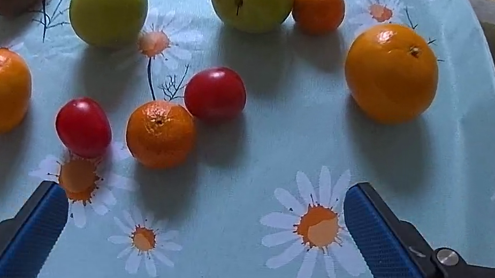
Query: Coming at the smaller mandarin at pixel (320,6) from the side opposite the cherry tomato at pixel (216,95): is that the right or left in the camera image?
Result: Right.
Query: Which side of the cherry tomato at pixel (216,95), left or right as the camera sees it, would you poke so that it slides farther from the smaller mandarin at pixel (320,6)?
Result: Right.
